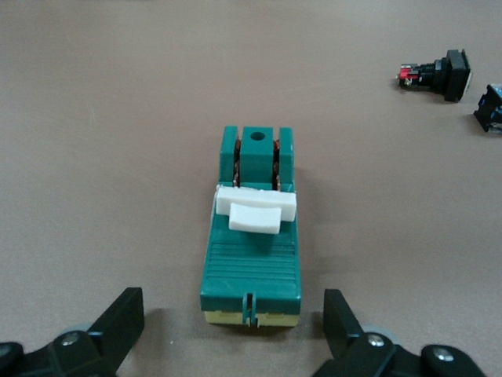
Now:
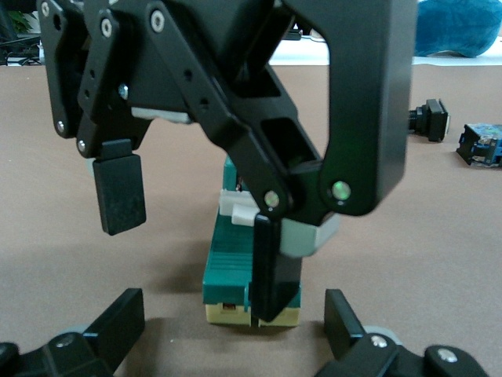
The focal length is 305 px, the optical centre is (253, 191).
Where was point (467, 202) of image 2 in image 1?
[478, 178]
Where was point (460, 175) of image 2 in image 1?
[474, 145]
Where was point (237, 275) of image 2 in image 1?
[235, 285]
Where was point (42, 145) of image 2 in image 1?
[23, 107]
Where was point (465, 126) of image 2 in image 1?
[488, 86]
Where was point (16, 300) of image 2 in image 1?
[15, 296]
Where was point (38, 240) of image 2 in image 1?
[30, 227]
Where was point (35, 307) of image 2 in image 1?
[35, 304]
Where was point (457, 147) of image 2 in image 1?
[476, 109]
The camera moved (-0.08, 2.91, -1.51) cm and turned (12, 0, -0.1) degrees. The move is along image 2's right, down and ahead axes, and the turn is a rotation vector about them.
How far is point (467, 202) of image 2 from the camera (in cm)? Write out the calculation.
In image 1: (478, 178)
Lens distortion: small
Corrected for the turn = (478, 178) rotated by (-12, 0, 0.1) degrees = (481, 243)
Parallax in y = 243 - 202 = 41 px
Pixels from centre = 243 - 191 = 52 px
Depth = (focal length * move down - pixels from centre * move ahead) / parallax = (305 * 2.91 - 52 * (-1.51)) / 41 = (887.55 - (-78.52)) / 41 = 966.07 / 41 = 23.6 cm
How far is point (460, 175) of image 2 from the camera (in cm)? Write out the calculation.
In image 1: (474, 145)
Lens distortion: small
Corrected for the turn = (474, 145) rotated by (-12, 0, 0.1) degrees = (472, 210)
Parallax in y = 210 - 175 = 35 px
Pixels from centre = 210 - 191 = 19 px
Depth = (focal length * move down - pixels from centre * move ahead) / parallax = (305 * 2.91 - 19 * (-1.51)) / 35 = (887.55 - (-28.69)) / 35 = 916.24 / 35 = 26.2 cm
